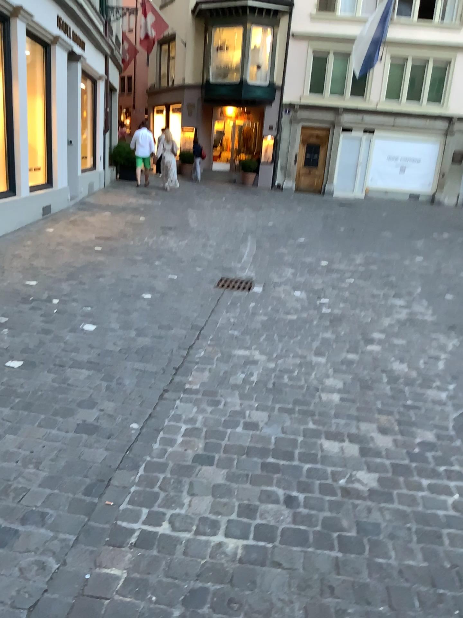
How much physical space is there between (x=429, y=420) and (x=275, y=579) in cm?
136

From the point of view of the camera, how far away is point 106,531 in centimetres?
179

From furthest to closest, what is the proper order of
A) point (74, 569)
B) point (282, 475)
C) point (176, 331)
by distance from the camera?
point (176, 331)
point (282, 475)
point (74, 569)

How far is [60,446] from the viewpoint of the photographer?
2242 millimetres

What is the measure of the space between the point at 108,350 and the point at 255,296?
1703mm

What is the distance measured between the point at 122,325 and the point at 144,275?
1.10 meters

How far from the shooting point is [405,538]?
1849 millimetres

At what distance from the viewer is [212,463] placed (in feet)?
7.35

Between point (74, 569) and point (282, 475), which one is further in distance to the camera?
point (282, 475)

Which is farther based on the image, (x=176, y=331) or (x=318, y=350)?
(x=176, y=331)

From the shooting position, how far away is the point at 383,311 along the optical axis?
415 centimetres

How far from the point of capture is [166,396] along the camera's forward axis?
2814 millimetres

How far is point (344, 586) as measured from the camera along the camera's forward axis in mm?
1593

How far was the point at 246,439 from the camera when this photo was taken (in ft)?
8.01

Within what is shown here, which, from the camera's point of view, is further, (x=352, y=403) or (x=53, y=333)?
(x=53, y=333)

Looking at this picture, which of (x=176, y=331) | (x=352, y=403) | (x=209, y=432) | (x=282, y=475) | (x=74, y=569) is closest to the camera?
(x=74, y=569)

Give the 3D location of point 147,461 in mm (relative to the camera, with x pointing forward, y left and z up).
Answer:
(2221, 361, -686)

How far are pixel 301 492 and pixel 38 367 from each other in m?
1.69

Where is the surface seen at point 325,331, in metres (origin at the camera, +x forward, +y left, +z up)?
(3.88, -0.72, -0.22)

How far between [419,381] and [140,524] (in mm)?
1860

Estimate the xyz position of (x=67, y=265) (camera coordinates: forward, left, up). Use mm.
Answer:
(4773, 1515, 340)

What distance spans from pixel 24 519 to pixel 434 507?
5.07ft

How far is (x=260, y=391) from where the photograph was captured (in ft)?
9.62
